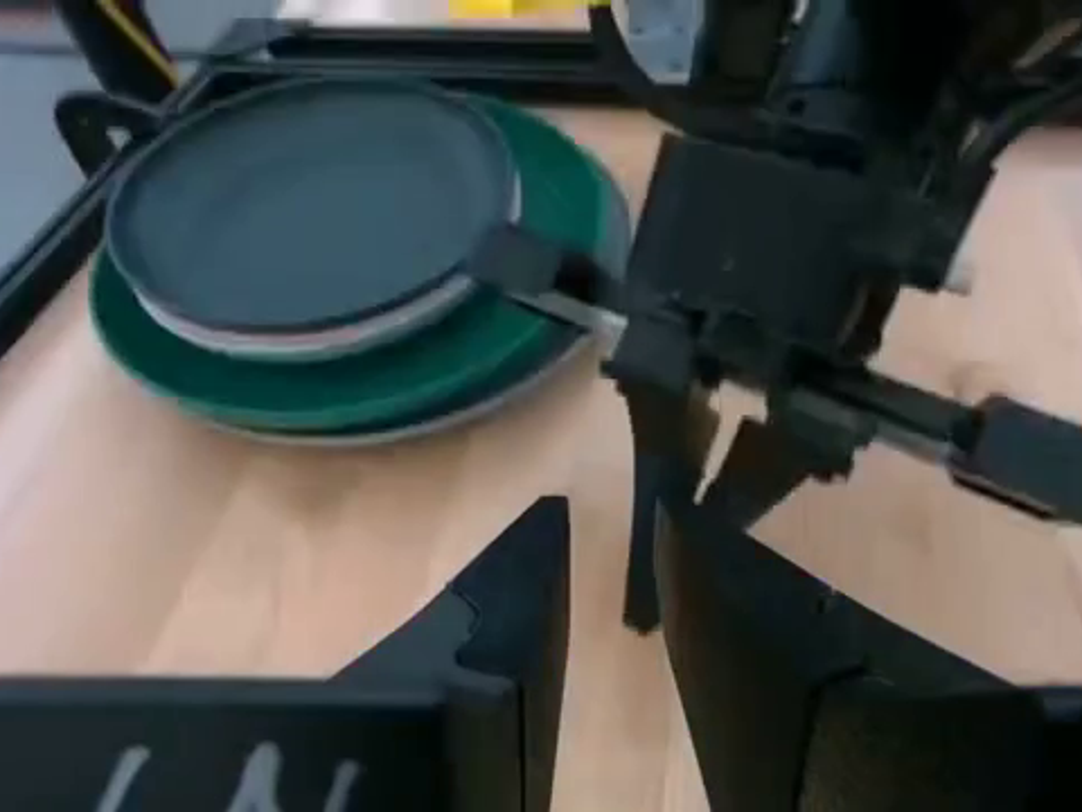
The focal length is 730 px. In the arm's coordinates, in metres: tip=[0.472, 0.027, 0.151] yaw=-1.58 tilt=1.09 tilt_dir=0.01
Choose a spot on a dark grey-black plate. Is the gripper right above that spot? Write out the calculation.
Dark grey-black plate: pixel (305, 206)
Spot straight below the gripper: below the picture
Error right in the picture: about -0.138 m
Error up in the picture: about 0.268 m
Picture right, in the arm's axes = (cos(yaw), sin(yaw)) = (cos(-1.58), sin(-1.58)) = (-0.009, -1.000)
Picture up, in the arm's axes = (-sin(yaw), cos(yaw)) = (1.000, -0.009)
Move = error right * picture right + error up * picture up = -0.138 * (-0.009, -1.000) + 0.268 * (1.000, -0.009) = (0.269, 0.136) m
New position = tip + move = (0.472, 0.027) + (0.269, 0.136) = (0.741, 0.163) m
Length of the move = sqrt(0.269^2 + 0.136^2) = 0.301 m
Lined up (within 0.02 m)? 0.301 >= 0.02, so no
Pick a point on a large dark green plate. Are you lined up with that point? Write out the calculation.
Large dark green plate: pixel (382, 386)
Spot straight below the gripper: below the picture
Error right in the picture: about -0.085 m
Error up in the picture: about 0.157 m
Picture right, in the arm's axes = (cos(yaw), sin(yaw)) = (cos(-1.58), sin(-1.58)) = (-0.009, -1.000)
Picture up, in the arm's axes = (-sin(yaw), cos(yaw)) = (1.000, -0.009)
Move = error right * picture right + error up * picture up = -0.085 * (-0.009, -1.000) + 0.157 * (1.000, -0.009) = (0.158, 0.084) m
New position = tip + move = (0.472, 0.027) + (0.158, 0.084) = (0.630, 0.111) m
Length of the move = sqrt(0.158^2 + 0.084^2) = 0.179 m
Lined up (within 0.02 m)? 0.179 >= 0.02, so no
